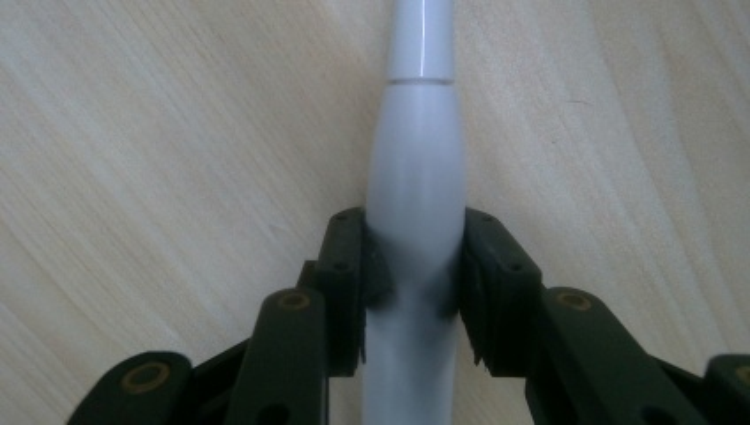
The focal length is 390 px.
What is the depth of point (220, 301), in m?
0.13
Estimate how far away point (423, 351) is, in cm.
8.9
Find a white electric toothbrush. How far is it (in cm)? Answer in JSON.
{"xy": [416, 169], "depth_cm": 8.0}
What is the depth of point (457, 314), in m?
0.09
